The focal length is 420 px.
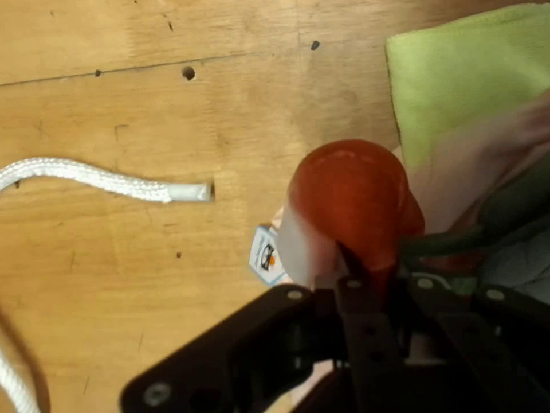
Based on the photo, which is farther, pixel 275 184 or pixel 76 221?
pixel 76 221

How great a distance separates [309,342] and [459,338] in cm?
4.3

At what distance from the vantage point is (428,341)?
104 mm

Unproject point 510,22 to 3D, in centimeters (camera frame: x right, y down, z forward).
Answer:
(13.9, -10.9, 24.5)

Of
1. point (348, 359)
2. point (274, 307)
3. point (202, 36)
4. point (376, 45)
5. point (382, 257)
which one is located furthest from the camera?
point (202, 36)

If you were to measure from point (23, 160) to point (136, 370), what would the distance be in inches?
7.62

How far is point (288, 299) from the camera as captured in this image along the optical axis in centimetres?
11.7

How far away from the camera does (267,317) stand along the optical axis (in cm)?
10.9

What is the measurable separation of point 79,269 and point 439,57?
1.020 feet

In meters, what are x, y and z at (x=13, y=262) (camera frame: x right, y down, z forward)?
(-0.218, 0.047, 0.359)

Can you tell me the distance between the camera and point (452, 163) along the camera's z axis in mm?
242

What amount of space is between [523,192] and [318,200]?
0.09 metres

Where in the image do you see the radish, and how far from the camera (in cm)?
[353,189], 15.9 cm

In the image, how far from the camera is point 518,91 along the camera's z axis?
0.812 ft

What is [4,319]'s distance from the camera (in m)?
0.37

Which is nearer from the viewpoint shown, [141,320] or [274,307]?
[274,307]

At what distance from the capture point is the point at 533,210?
173mm

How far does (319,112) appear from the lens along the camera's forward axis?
286mm
